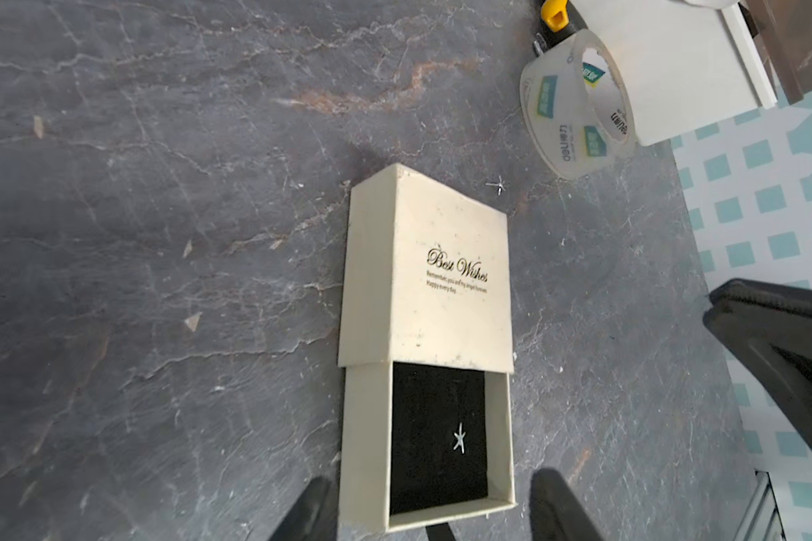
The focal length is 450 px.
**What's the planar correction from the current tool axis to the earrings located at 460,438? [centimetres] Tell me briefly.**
You'd move 1.3 centimetres to the right and 7.6 centimetres down.

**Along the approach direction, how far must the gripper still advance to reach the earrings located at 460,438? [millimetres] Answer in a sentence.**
The axial distance from the jaws to the earrings located at 460,438 is 83 millimetres.

